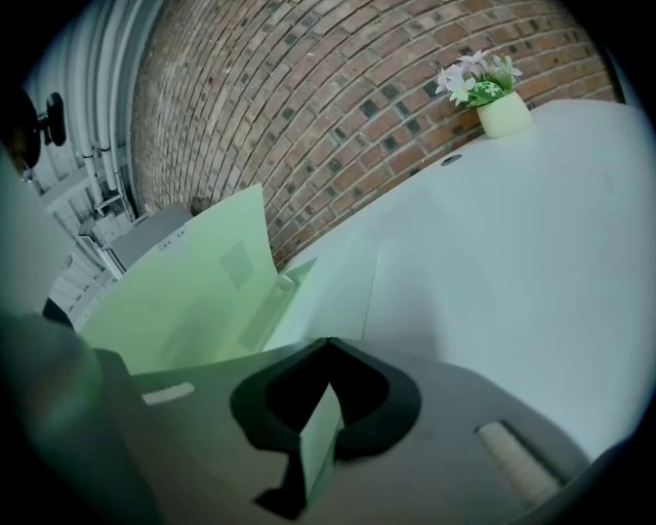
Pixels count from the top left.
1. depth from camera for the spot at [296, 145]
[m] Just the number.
0.443
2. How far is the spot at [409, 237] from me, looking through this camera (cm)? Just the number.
22.1
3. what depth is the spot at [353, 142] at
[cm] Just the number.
39.4
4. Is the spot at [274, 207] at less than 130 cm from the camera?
yes
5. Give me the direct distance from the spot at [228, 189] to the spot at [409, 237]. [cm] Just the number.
80.2
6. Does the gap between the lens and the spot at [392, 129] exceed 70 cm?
no
